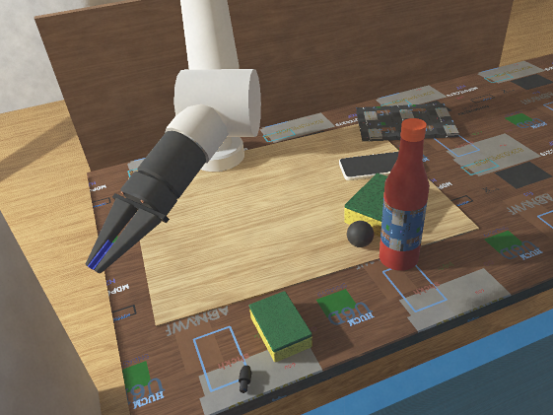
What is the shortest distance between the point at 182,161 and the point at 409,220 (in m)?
0.322

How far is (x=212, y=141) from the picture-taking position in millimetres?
581

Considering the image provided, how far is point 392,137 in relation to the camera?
40.88 inches

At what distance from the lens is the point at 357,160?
978 mm

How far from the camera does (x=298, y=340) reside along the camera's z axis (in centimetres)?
63.1

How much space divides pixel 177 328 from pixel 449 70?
124.3 centimetres

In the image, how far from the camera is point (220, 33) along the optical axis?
2.069 ft

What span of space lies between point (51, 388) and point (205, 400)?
536 millimetres

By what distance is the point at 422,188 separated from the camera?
663 mm

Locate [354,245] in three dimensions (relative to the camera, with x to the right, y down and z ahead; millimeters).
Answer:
(123, 61, 783)

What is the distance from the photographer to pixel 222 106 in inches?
22.75

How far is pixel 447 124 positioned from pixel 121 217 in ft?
2.482

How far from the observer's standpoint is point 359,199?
82.9 centimetres

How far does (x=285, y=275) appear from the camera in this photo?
0.757 metres

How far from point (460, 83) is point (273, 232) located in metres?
0.701

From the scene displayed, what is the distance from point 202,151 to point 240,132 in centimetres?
5.3

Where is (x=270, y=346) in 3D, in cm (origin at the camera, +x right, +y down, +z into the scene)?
(-0.7, 17.6, 62.8)

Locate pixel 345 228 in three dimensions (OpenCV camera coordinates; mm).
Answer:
(116, 35, 833)
